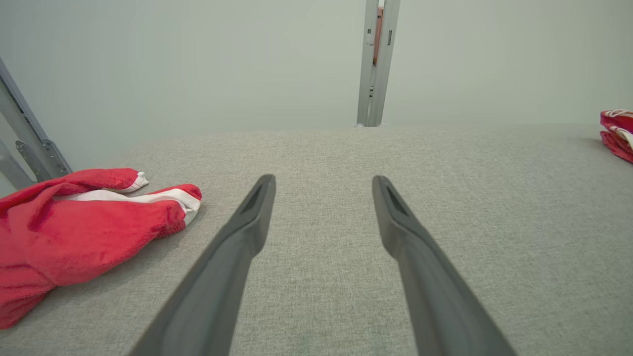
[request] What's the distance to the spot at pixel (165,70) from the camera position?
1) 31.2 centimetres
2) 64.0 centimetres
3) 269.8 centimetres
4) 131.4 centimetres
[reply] 2) 64.0 centimetres
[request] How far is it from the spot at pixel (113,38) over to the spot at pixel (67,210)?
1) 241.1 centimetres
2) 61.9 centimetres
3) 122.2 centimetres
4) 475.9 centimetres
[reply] 2) 61.9 centimetres
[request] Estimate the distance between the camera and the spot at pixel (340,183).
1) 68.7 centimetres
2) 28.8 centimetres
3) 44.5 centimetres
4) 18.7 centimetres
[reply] 2) 28.8 centimetres
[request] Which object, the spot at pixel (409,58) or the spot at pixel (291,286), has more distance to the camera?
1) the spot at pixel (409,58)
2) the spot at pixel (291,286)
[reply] 1) the spot at pixel (409,58)
